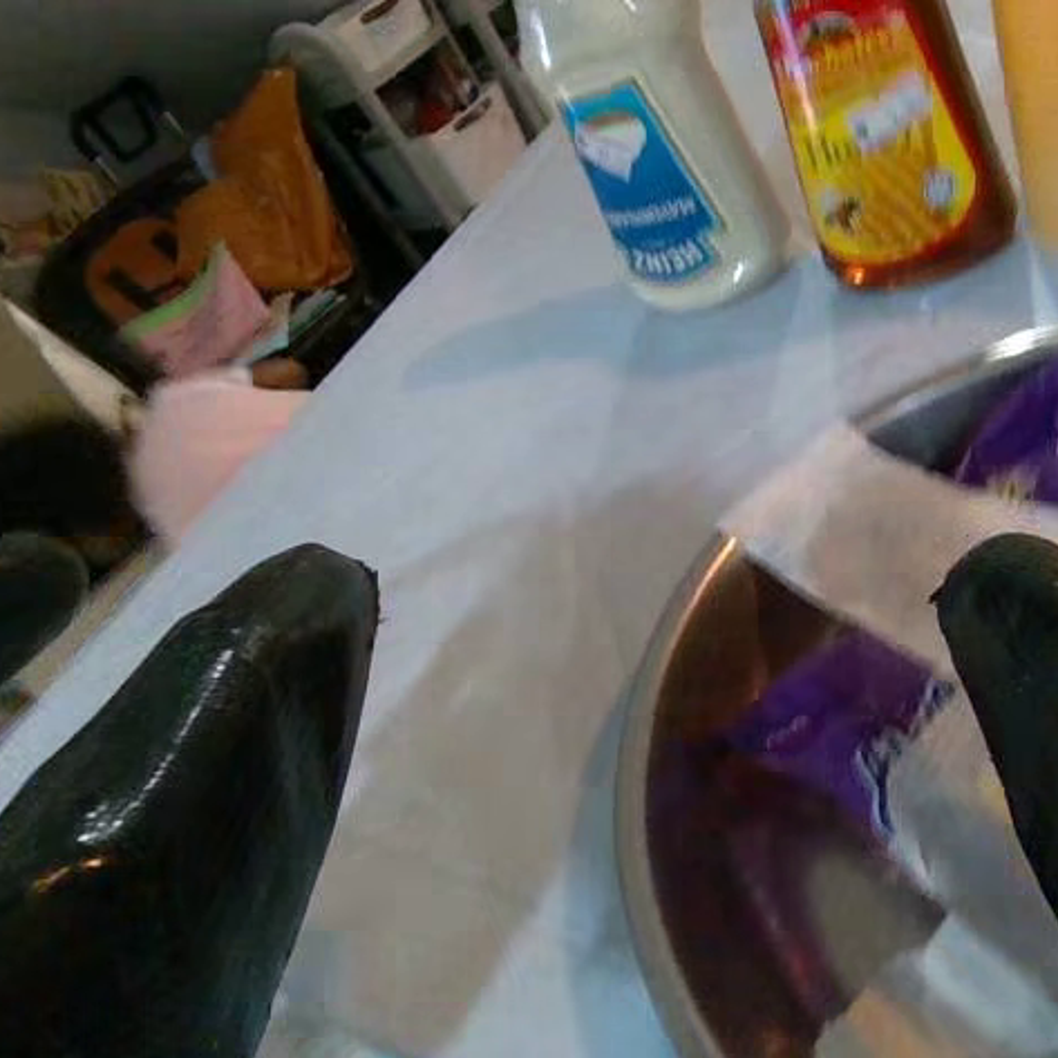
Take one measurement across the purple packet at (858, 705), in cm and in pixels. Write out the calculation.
True span ≈ 2.6 cm
Edges: (807, 784), (896, 649)
Apparent span = √((896 − 807)² + (784 − 649)²) = 162 px
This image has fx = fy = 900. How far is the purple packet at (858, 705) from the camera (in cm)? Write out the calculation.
Depth = focal length × true span ÷ apparent span = 900 × 2.6 ÷ 162 = 14.4 cm
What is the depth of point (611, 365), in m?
0.327
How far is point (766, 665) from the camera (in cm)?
17.5
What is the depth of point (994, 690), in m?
0.092
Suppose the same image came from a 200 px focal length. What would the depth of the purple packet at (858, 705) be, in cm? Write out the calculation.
Depth = focal length × true span ÷ apparent span = 200 × 2.6 ÷ 162 = 3.2 cm
